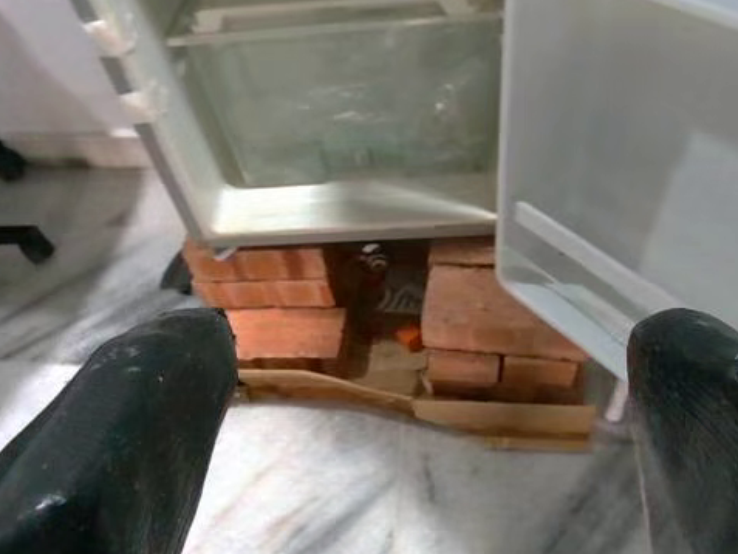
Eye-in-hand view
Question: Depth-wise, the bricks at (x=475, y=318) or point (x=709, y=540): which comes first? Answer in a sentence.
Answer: It looks like point (x=709, y=540) is nearer.

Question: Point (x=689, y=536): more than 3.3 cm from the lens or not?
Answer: Yes.

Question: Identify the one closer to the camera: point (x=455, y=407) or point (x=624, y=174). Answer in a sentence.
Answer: Point (x=624, y=174) is nearer.

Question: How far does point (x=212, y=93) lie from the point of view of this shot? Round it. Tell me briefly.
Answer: Maybe 81 cm.

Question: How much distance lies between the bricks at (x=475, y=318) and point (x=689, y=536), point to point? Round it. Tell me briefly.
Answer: About 71 cm.

